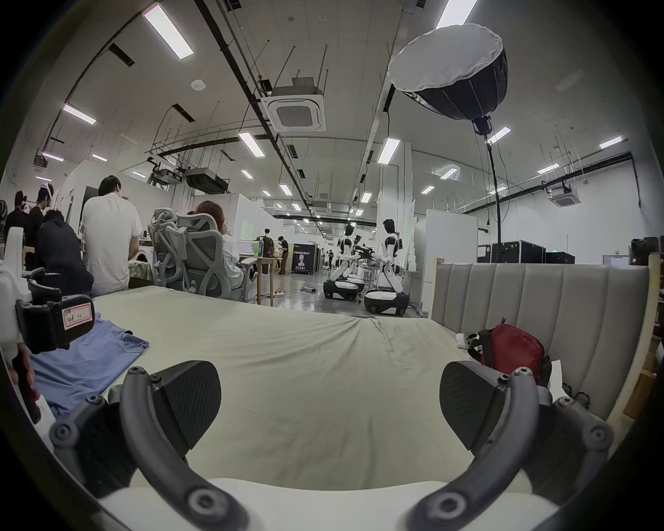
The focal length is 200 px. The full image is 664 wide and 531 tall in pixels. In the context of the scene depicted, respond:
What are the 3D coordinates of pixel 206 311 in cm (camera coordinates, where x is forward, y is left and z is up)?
(81.7, 60.9, -22.0)

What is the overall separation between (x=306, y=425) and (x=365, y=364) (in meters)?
0.29

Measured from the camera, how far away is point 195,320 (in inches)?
26.60

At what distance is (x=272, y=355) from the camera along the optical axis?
0.54m

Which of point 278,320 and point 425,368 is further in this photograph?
point 278,320

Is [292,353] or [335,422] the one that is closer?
[335,422]

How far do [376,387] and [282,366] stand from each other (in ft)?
0.84

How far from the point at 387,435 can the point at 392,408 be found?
0.278ft

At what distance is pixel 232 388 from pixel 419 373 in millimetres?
490

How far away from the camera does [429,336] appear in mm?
767

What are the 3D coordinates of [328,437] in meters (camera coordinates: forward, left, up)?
(0.255, 0.007, -0.296)

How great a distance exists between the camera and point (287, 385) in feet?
1.32

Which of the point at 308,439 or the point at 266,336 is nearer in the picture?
the point at 308,439

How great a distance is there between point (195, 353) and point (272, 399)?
0.954ft

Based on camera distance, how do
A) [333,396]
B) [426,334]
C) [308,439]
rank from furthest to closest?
[426,334] > [333,396] > [308,439]

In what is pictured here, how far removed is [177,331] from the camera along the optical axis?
54.1 centimetres

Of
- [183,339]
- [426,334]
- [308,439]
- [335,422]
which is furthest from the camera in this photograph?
[426,334]

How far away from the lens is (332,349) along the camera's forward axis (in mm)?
625

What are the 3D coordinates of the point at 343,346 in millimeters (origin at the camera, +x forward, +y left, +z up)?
(655, -42, -282)

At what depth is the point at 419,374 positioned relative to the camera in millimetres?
470

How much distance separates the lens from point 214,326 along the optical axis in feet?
2.20

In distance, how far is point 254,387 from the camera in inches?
14.61

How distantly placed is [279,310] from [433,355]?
0.78m
